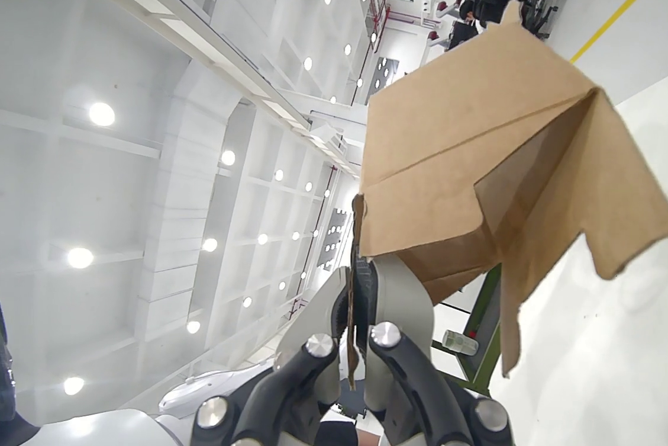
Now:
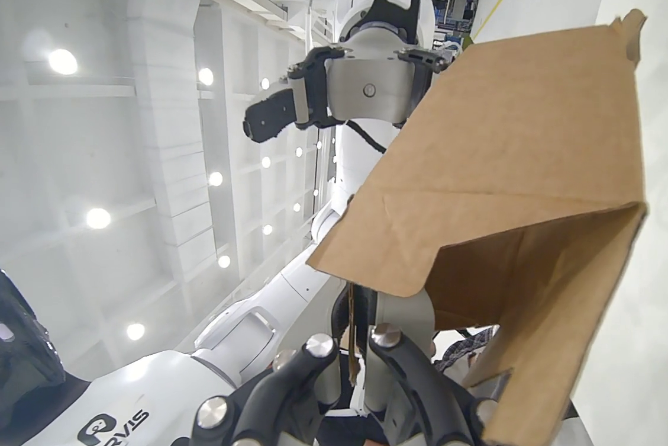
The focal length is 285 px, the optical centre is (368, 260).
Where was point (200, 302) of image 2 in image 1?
[154, 367]
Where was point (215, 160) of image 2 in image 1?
[215, 228]
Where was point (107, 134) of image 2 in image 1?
[119, 184]
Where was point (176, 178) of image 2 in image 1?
[172, 237]
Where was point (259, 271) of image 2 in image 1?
[227, 344]
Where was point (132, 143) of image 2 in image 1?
[141, 198]
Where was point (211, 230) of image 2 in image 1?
[190, 292]
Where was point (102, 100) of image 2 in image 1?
[126, 155]
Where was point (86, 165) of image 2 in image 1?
[88, 207]
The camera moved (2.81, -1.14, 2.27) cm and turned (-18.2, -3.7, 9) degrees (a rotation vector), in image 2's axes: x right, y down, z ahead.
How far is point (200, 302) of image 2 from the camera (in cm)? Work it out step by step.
Same point in image 1: (154, 367)
Lens distortion: too large to triangulate
Depth by eye ≈ 465.0 cm
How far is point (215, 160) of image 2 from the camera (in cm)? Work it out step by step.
Same point in image 1: (215, 228)
Lens distortion: small
Corrected for the turn = (215, 228) rotated by (18.2, 3.7, -9) degrees = (217, 158)
Disparity in x = 217 − 215 = 2 px, too small to triangulate
Depth by eye ≈ 438.9 cm
